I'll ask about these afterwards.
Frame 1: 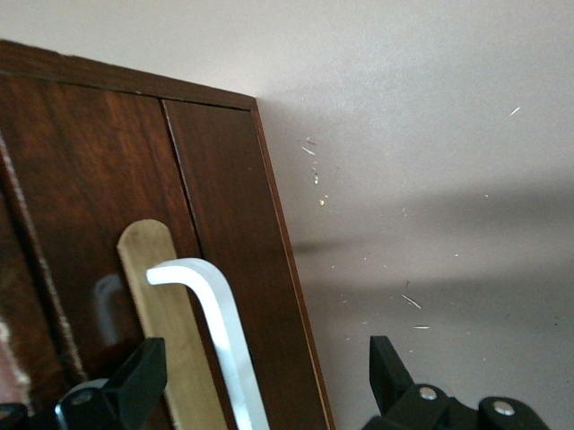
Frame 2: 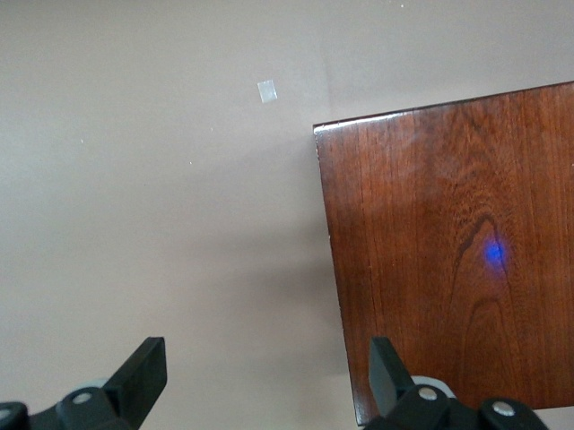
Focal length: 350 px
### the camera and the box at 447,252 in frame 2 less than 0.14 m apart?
Nope.

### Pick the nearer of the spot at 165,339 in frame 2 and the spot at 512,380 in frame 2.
The spot at 512,380 in frame 2.

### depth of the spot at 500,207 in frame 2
About 0.339 m.

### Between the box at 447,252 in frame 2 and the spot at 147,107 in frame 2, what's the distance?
About 0.479 m.

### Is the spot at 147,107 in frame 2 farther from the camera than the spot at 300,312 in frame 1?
Yep.

